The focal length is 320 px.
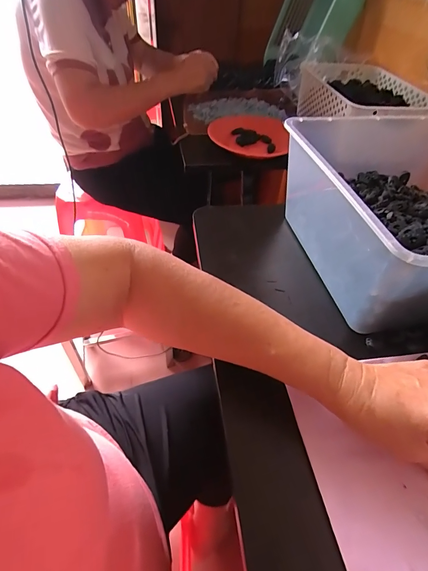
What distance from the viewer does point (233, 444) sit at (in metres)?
0.354

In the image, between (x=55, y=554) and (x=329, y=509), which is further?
(x=329, y=509)

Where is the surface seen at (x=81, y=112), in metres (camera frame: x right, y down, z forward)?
(-0.323, -0.424, 0.791)

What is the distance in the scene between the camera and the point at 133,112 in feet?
2.558

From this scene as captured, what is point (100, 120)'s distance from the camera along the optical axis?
32.09 inches

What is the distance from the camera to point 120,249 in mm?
287

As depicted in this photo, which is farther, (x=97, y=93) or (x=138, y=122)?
(x=138, y=122)

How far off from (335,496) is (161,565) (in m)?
0.188

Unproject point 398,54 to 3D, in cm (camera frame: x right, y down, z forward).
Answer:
(45.6, -56.8, 79.7)

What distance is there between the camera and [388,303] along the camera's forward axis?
0.323 metres

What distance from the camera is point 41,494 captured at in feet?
0.563

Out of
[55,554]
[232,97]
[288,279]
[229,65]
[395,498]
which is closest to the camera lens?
[55,554]

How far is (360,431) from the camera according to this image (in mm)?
259

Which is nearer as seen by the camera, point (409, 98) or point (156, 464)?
point (156, 464)

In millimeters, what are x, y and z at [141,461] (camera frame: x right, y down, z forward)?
(-98, 240, 439)

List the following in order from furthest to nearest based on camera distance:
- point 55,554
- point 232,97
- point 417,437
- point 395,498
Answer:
point 232,97 > point 395,498 > point 417,437 > point 55,554

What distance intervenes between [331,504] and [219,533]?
2.055 feet

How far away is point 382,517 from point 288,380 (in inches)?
4.92

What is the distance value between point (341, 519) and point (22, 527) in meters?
0.228

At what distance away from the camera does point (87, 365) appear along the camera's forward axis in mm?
1155

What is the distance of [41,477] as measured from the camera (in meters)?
0.175

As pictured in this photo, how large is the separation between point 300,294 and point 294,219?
0.434 feet

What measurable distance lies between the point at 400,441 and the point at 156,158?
88.9 cm
